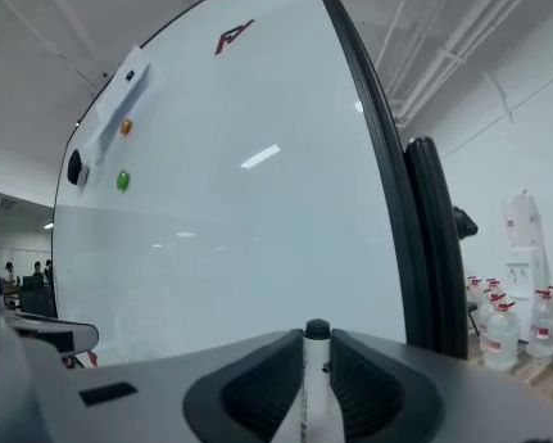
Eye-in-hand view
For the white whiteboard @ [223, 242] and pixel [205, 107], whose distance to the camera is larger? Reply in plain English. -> Of the white whiteboard @ [223, 242] and pixel [205, 107], the one sitting further away is pixel [205, 107].
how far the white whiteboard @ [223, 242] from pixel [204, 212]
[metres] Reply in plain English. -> The straight-line distance between the white whiteboard @ [223, 242] and pixel [204, 212] is 0.036 m.
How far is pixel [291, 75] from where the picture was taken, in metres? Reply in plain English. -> The distance from the camera to pixel [291, 75] is 0.168 m.
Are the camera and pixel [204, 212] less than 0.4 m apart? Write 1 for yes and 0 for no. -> 1
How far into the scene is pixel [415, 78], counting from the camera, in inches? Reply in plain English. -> From the viewpoint of this photo, pixel [415, 78] is 83.2 in away.
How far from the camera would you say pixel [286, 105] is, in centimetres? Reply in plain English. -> The distance between the lens and pixel [286, 105] is 16.4 cm.
